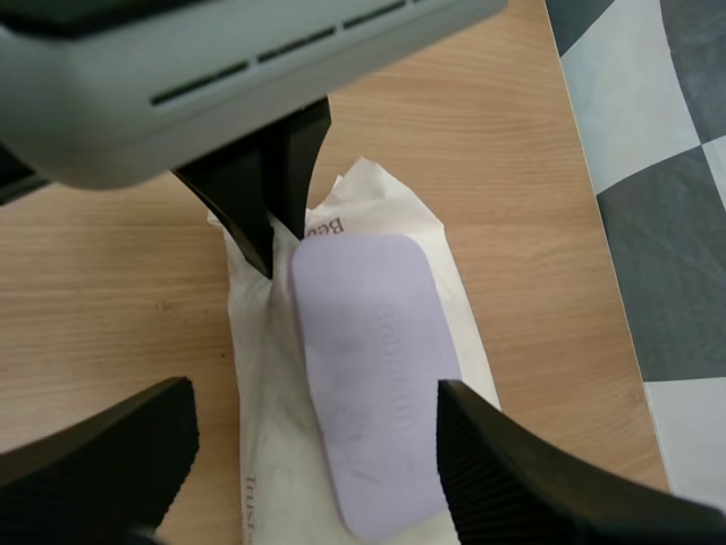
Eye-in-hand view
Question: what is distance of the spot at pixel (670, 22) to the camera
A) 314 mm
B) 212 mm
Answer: A

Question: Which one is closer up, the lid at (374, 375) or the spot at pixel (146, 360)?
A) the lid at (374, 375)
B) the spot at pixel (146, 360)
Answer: A

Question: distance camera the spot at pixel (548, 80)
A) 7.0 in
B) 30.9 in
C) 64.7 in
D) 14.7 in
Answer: D

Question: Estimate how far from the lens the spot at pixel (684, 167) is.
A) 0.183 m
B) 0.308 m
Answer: B

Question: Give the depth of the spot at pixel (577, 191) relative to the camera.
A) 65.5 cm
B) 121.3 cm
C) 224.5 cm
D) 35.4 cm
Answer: D

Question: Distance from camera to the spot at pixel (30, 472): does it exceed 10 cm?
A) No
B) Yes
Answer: A

